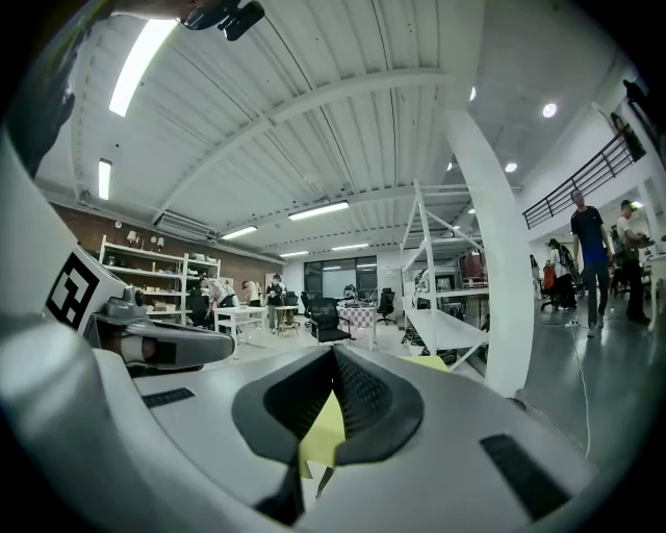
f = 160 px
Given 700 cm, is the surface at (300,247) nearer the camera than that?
Yes

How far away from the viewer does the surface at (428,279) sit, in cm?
134 cm

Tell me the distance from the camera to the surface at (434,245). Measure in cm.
118 cm

